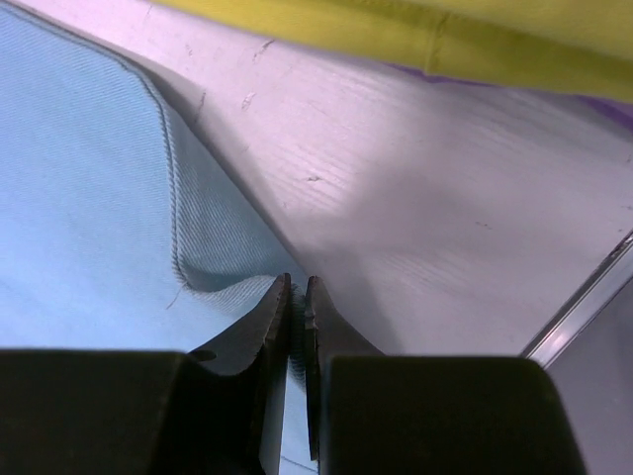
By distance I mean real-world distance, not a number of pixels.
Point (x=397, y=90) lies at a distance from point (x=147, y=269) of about 165 mm.
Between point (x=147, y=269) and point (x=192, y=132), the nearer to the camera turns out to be point (x=192, y=132).
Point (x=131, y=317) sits 243 mm from the camera.
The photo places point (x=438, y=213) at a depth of 168 mm.
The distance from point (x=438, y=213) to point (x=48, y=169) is 212 mm.
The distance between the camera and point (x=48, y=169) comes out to 217 mm.
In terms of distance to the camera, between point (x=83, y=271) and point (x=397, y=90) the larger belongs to point (x=83, y=271).
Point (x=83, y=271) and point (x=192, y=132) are 127 mm apart.
